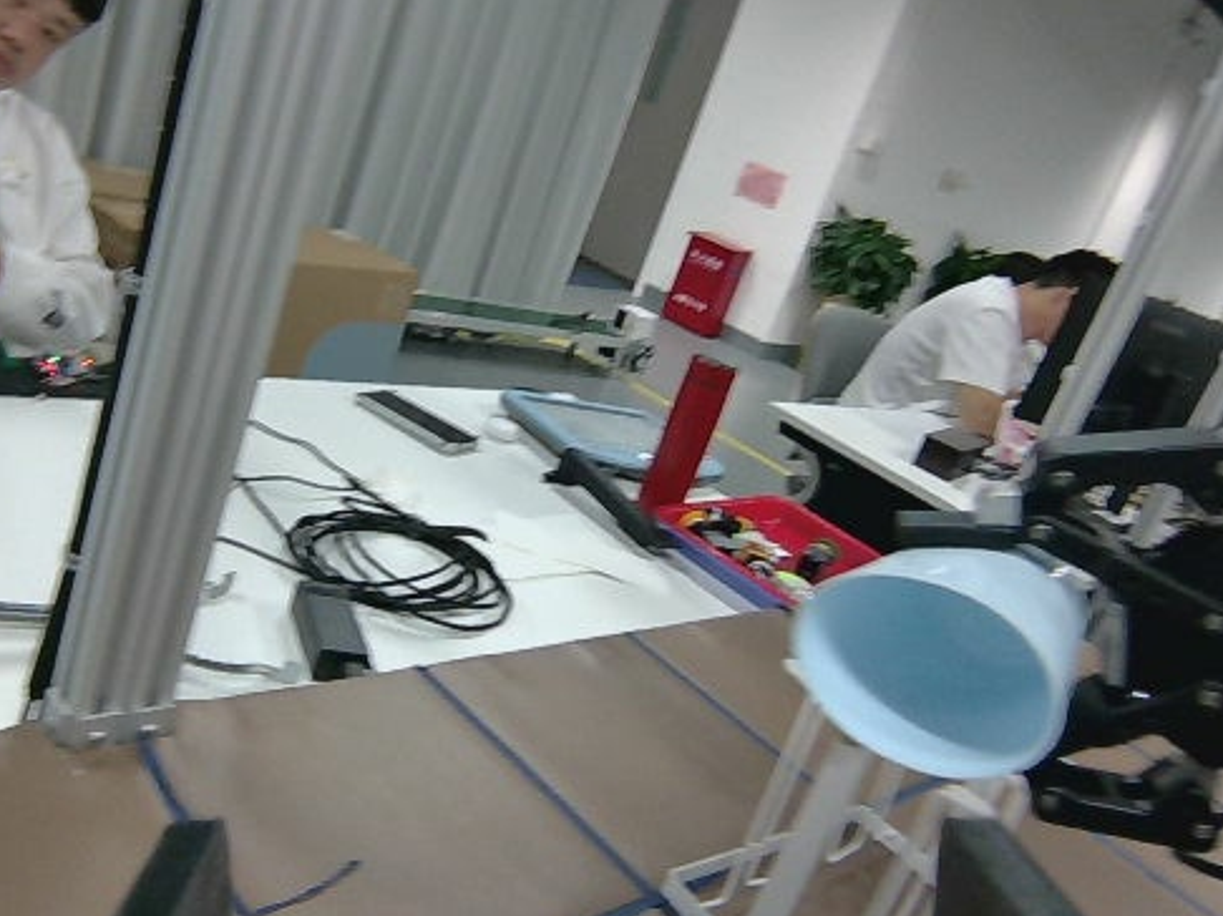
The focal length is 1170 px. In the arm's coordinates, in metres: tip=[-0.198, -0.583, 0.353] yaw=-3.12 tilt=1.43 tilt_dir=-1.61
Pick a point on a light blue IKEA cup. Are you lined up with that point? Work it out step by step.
Light blue IKEA cup: at (937, 655)
Going straight down, the gripper lands: below the picture
Error right in the picture ≈ 0.168 m
Error up in the picture ≈ 0.248 m
Picture right, in the arm's axes = (cos(yaw), sin(yaw)) = (cos(-3.12), sin(-3.12)) = (-1.000, -0.022)
Picture up, in the arm's axes = (-sin(yaw), cos(yaw)) = (0.022, -1.000)
Move = error right × picture right + error up × picture up = 0.168 × (-1.000, -0.022) + 0.248 × (0.022, -1.000) = (-0.163, -0.252) m
Target = tip + move = (-0.198, -0.583) + (-0.163, -0.252) = (-0.361, -0.835) m
Distance to move = √((-0.163)² + (-0.252)²) = 0.300 m
Lined up (within 0.02 m)? 0.300 ≥ 0.02, so no
